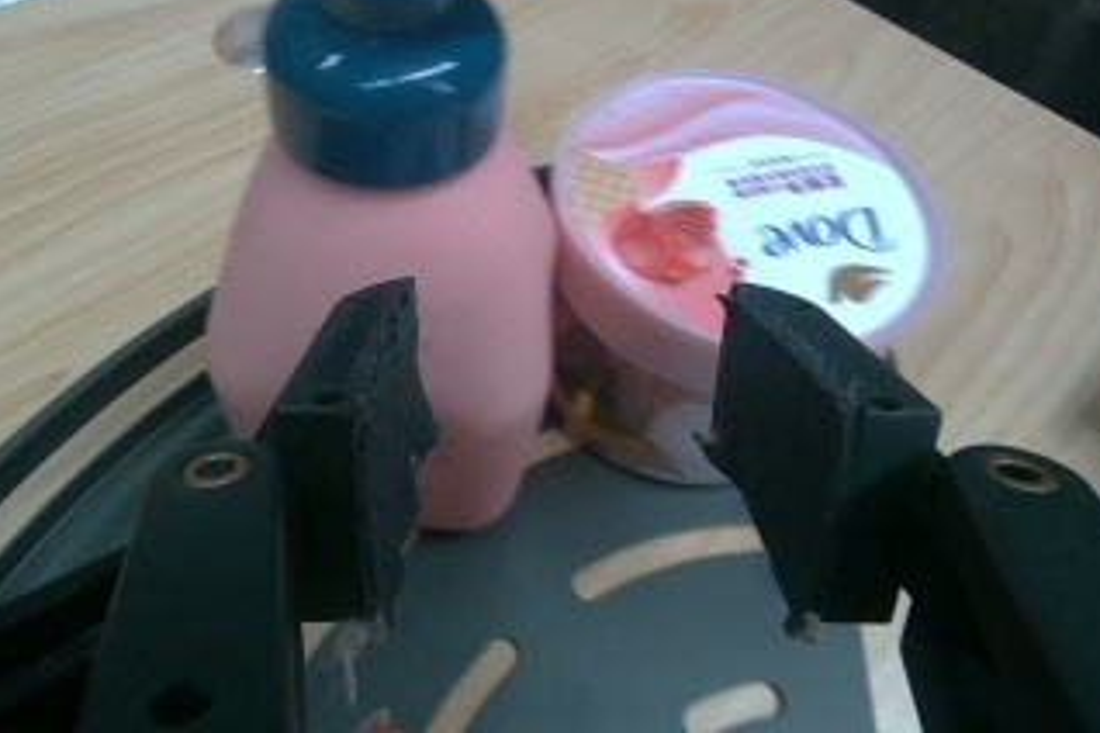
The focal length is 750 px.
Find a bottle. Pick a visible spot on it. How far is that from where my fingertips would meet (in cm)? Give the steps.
Where the fingertips would meet: at (566, 368), depth ≈ 11.4 cm
Bottle: at (392, 188), depth ≈ 11.8 cm
Ahead = object depth - fingertip depth = 11.8 - 11.4 = 0.4 cm
Right of the fingertips ≈ -2.7 cm
Down from the fingertips ≈ -2.8 cm
Total distance = √(ahead² + right² + down²) = √(0.4² + (-2.7)² + (-2.8)²) = 3.9 cm
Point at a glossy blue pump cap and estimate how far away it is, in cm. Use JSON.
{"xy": [382, 39], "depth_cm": 10.9}
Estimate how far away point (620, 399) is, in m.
0.19
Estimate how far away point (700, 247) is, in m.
0.17
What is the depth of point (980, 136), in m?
0.33
